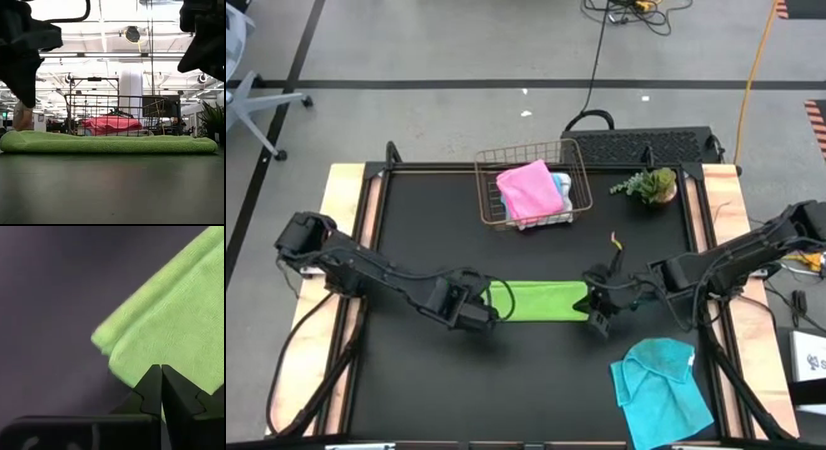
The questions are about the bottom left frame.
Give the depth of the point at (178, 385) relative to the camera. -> Roughly 75 millimeters.
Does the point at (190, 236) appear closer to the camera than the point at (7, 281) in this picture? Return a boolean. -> True
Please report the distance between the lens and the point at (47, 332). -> Roughly 200 millimeters.
